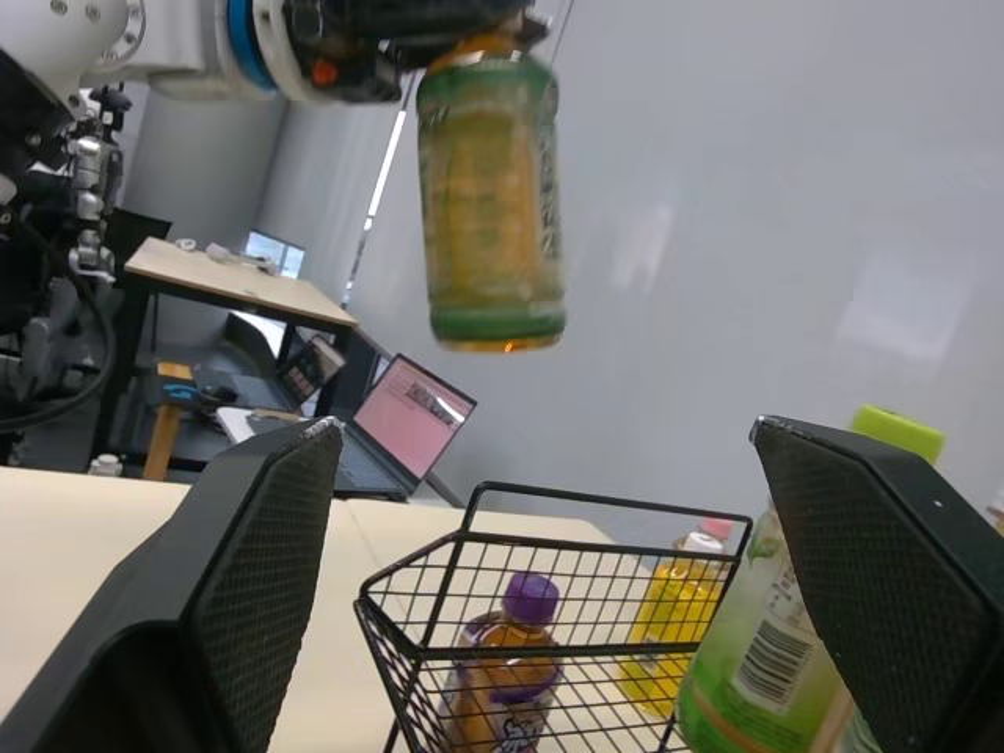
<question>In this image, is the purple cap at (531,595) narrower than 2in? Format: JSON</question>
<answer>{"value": true}</answer>
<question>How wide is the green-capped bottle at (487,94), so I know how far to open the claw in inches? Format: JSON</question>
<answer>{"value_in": 2.1}</answer>
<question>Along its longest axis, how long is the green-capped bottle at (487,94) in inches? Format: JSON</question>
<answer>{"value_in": 4.7}</answer>
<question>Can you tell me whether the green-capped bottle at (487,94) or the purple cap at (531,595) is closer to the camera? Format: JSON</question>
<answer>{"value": "green-capped bottle"}</answer>
